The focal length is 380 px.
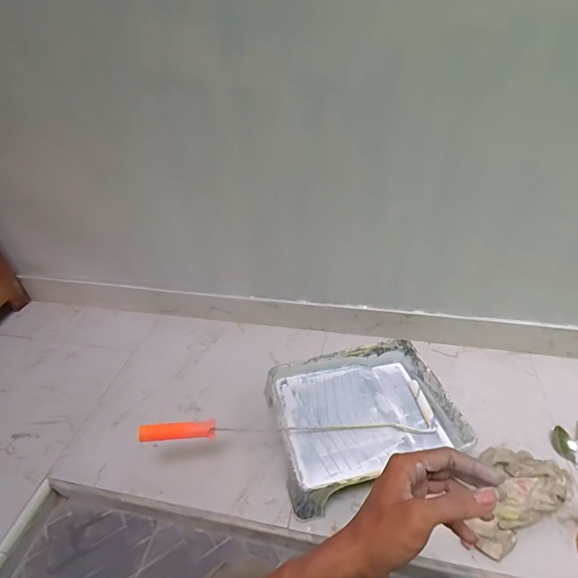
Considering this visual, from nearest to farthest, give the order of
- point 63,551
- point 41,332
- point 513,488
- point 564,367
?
1. point 513,488
2. point 63,551
3. point 564,367
4. point 41,332

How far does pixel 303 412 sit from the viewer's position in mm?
790

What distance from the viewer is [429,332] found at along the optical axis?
97.6 centimetres

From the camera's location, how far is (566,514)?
0.653 meters

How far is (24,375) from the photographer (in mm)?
975

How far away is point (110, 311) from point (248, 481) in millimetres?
667

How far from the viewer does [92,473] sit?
77.2 centimetres

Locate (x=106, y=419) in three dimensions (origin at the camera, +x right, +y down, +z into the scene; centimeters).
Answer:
(-40.6, 29.0, 85.1)

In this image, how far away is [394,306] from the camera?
0.970 meters

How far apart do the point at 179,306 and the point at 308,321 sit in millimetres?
388

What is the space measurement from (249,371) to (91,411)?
369 mm

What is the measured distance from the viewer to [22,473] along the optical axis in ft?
2.603

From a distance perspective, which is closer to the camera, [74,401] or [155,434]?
[155,434]

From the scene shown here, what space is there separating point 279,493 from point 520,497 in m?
0.405

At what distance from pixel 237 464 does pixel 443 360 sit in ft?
1.693

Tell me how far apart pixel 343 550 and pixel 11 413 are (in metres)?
0.901

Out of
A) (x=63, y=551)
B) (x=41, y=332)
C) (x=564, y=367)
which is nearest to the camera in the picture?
(x=63, y=551)

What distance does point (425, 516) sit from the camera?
29.3 cm

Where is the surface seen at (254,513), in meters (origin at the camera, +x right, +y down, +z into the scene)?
(-0.062, 0.409, 0.698)

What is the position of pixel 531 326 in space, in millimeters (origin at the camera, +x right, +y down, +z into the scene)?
(575, 90, 907)

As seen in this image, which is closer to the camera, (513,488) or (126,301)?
(513,488)

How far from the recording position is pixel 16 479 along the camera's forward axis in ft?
2.582

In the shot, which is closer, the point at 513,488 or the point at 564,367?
the point at 513,488
